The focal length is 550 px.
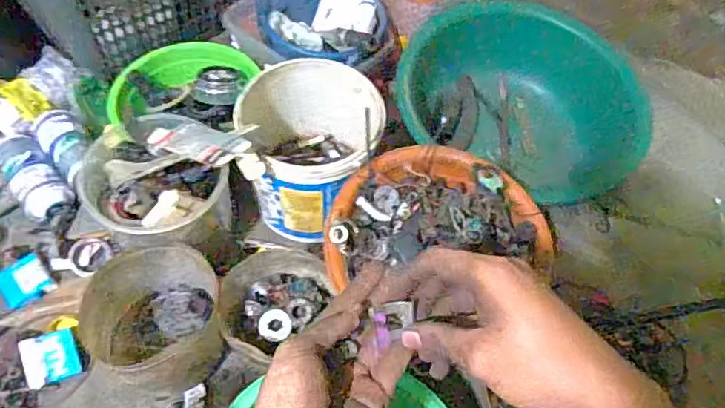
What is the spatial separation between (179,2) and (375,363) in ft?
2.290

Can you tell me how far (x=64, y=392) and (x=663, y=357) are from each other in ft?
2.341

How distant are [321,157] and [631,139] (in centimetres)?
47.1

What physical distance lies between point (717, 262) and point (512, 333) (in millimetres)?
621

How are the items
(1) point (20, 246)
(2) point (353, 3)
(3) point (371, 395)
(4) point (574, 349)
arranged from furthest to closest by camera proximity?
(2) point (353, 3) > (1) point (20, 246) > (3) point (371, 395) > (4) point (574, 349)

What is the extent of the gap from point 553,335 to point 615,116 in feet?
2.081

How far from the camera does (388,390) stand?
362mm

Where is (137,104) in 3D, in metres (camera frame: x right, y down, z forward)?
(-0.340, -0.151, 0.832)

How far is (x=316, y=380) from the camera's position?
0.323 metres

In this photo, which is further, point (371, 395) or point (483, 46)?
point (483, 46)

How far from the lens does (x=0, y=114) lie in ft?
2.758

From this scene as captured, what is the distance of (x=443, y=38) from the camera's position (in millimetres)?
846

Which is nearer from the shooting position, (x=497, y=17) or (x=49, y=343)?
(x=49, y=343)

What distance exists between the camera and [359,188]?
0.648 m

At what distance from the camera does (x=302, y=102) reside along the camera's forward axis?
800mm

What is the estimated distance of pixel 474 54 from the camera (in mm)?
870

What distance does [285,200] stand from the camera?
0.710 m

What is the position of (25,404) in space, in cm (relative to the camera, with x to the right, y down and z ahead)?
(-40.2, 23.9, 65.7)

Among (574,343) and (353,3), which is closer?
(574,343)

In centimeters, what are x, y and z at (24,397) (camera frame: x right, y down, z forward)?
(-40.4, 23.2, 65.9)

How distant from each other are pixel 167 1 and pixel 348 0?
0.901ft

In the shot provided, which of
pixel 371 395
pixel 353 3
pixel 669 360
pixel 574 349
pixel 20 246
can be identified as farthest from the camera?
pixel 353 3

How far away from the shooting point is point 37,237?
2.484 feet
